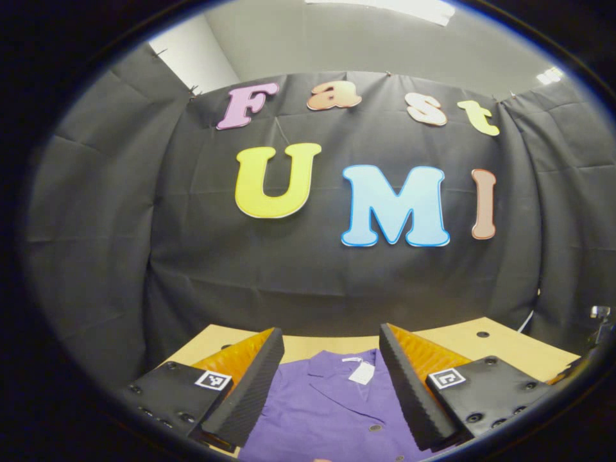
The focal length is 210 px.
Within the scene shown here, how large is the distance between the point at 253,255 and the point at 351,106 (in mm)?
877

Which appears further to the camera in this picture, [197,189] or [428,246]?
[197,189]

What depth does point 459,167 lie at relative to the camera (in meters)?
0.652

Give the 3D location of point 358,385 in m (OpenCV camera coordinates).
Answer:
(0.107, 0.429, 0.352)

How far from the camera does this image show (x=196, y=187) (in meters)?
0.837

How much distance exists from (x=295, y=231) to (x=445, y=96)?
3.699 feet

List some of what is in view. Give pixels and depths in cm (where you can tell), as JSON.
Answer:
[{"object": "purple garment", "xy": [332, 410]}, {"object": "table", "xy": [498, 350]}, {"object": "collar", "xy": [338, 378], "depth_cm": 39.5}]

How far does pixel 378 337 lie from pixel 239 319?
55.2 centimetres

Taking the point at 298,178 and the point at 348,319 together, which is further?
the point at 298,178

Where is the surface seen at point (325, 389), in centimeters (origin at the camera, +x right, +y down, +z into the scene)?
(2.6, 42.3, 34.5)

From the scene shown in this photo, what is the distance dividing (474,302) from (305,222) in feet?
2.641

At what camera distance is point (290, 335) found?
696 mm

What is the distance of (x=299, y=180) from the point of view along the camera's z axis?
2.507ft

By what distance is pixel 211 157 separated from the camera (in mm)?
853

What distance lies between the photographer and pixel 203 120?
0.923 metres

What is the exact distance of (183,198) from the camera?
842mm

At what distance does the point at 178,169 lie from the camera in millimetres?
877
